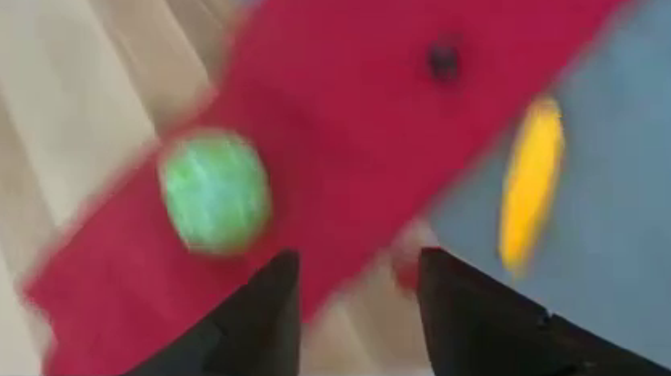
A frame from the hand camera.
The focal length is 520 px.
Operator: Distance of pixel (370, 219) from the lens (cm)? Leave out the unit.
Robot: 24.7
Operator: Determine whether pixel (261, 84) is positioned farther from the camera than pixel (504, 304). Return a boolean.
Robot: True
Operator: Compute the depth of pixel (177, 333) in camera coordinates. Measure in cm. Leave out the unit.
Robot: 27.1
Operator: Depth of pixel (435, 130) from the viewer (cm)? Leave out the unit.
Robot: 24.2
